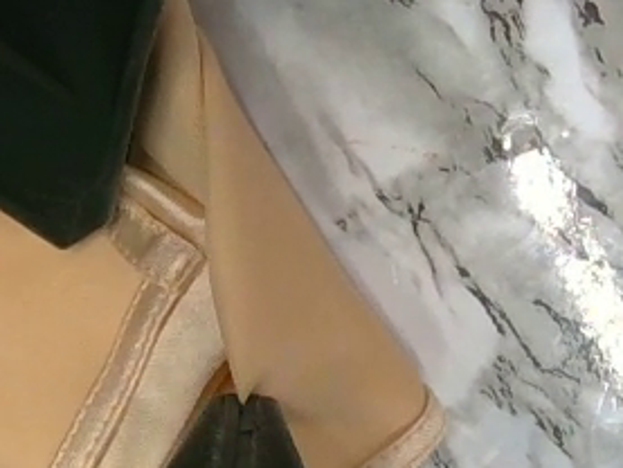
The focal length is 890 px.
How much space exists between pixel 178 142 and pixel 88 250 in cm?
2.8

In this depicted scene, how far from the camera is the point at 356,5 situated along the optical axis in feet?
0.547

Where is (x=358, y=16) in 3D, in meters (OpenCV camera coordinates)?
(0.009, -0.040, 0.167)

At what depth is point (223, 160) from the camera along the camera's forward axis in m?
0.153

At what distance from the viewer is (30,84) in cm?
13.2

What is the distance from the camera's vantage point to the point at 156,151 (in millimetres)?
157

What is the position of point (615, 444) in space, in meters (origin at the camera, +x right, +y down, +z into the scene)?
(0.063, 0.044, 0.182)

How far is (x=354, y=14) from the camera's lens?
0.167 m

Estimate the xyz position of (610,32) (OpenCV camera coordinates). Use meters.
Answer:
(0.054, -0.036, 0.164)

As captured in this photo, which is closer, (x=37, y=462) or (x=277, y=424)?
(x=277, y=424)

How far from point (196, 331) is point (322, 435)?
0.028 metres

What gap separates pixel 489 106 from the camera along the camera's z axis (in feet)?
0.554

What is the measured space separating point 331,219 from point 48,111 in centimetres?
6.2

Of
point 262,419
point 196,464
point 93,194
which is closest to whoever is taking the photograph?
point 196,464

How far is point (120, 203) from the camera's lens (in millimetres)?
162

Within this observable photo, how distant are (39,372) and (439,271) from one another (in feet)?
0.263

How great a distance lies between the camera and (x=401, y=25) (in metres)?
0.167

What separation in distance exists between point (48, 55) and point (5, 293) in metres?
0.054

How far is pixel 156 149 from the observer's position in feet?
0.514

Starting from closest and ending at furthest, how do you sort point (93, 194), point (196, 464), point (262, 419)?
point (196, 464) → point (262, 419) → point (93, 194)

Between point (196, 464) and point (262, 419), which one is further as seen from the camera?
point (262, 419)

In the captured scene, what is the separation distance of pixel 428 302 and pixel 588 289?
0.031 m

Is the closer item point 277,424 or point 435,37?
point 277,424
